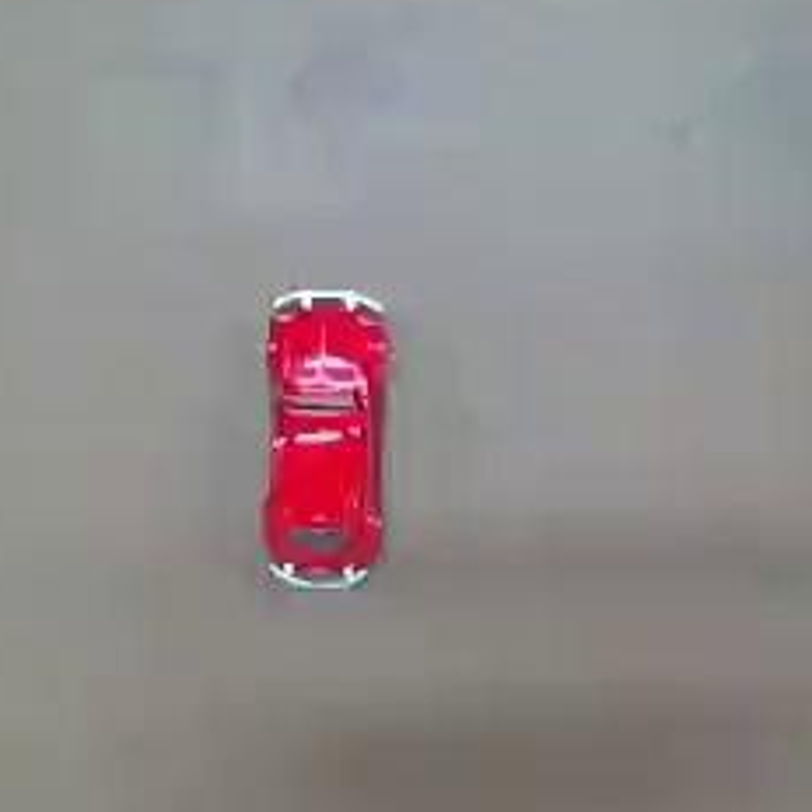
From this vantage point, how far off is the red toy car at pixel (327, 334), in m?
0.516 metres
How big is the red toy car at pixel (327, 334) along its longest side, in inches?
4.6 inches
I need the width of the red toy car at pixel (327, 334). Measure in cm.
4.2 centimetres
